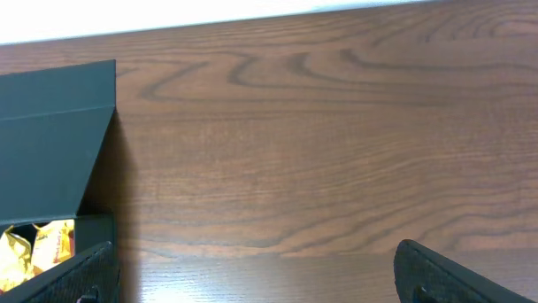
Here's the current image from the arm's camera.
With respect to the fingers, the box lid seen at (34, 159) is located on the left.
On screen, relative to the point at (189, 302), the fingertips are higher.
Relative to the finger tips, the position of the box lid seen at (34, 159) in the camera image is higher.
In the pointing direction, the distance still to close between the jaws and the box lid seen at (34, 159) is 28 centimetres.
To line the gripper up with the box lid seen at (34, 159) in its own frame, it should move 30 centimetres left and 9 centimetres down.
